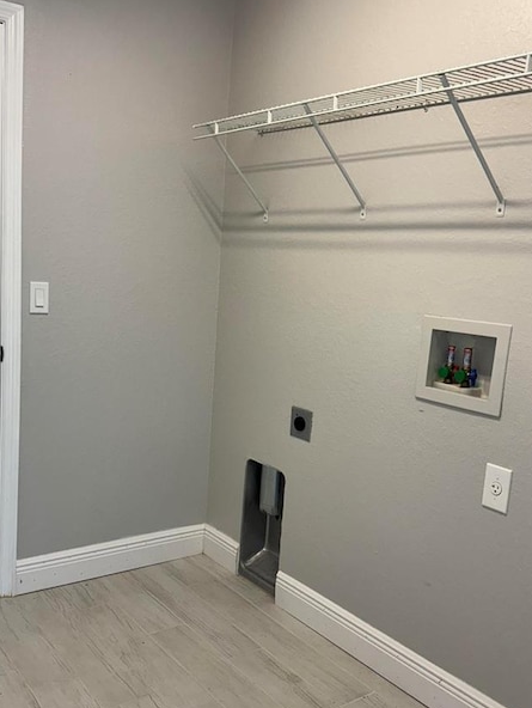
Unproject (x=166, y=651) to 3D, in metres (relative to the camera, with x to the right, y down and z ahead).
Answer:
(-0.33, 0.99, 2.29)

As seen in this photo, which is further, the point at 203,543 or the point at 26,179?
the point at 203,543

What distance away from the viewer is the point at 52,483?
8.59 ft

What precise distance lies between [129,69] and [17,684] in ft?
6.98

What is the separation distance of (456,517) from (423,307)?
0.62 m

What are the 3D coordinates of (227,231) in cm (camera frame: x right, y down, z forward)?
(-16, -51, 290)

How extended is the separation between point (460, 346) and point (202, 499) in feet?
4.81

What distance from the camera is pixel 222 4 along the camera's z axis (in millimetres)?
2802

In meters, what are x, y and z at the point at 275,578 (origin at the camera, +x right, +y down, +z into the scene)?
(0.04, 0.90, 2.78)

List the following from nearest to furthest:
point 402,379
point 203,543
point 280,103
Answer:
point 402,379 → point 280,103 → point 203,543

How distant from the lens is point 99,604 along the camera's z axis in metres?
2.56

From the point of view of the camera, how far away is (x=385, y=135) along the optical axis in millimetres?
2224

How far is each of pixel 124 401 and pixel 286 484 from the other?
719 millimetres

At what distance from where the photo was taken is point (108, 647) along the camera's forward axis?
2.29 meters

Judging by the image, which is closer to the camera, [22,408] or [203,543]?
[22,408]

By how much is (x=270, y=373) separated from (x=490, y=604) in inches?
45.2

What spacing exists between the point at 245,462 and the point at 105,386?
2.11 ft

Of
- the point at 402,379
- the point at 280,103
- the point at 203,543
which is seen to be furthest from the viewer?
the point at 203,543

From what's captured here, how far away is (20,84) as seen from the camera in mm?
2358

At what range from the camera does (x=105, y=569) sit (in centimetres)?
279

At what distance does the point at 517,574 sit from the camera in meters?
1.89

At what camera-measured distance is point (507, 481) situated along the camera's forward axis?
6.23 ft
